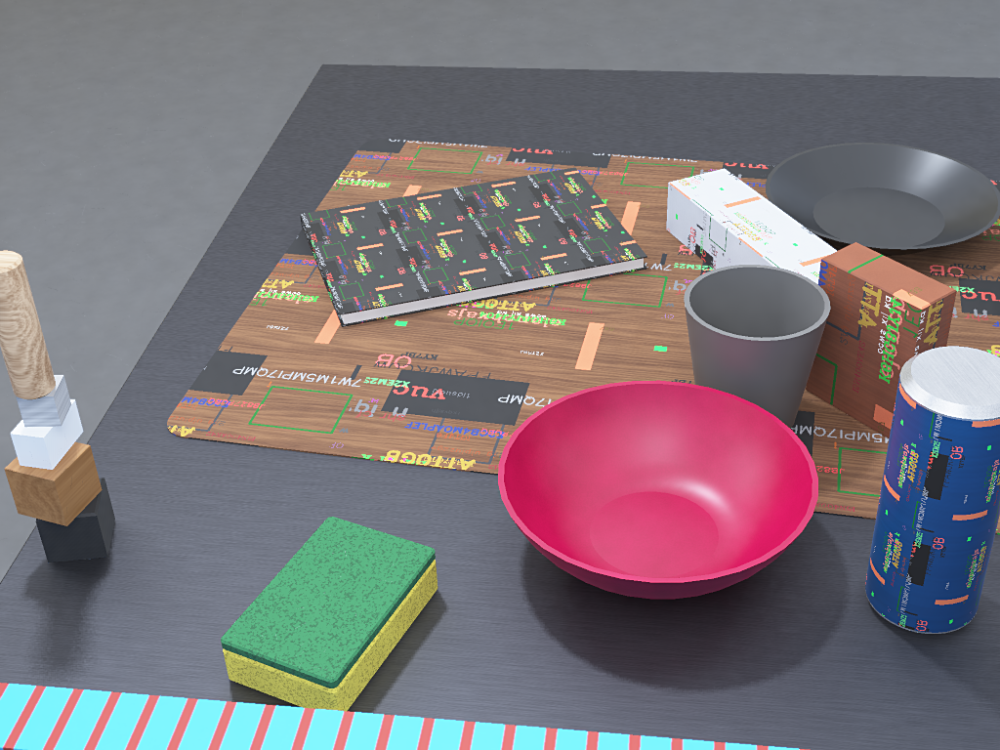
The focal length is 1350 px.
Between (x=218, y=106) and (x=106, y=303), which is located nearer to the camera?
(x=106, y=303)

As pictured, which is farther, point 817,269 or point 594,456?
point 817,269

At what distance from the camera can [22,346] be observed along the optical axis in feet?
2.081

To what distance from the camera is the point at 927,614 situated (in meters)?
0.630

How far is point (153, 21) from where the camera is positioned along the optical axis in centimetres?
328.5

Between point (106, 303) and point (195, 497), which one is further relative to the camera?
point (106, 303)

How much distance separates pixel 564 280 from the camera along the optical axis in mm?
913

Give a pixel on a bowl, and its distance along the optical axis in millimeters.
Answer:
(657, 487), 729 millimeters

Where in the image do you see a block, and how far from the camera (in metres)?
(46, 440), 0.661 metres

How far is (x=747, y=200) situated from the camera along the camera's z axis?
921 mm

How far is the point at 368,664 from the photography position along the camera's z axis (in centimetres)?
62.2

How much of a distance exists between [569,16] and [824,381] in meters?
2.583

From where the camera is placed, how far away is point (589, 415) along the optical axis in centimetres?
73.6

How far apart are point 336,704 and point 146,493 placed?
206mm

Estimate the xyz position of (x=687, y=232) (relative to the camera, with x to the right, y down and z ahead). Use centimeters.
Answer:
(13.0, -9.9, 94.2)

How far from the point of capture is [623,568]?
67.8 centimetres

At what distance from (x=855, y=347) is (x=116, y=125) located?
7.602 ft

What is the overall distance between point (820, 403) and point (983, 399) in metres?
0.225

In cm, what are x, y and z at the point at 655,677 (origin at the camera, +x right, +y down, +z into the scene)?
(7.2, 14.0, 62.6)
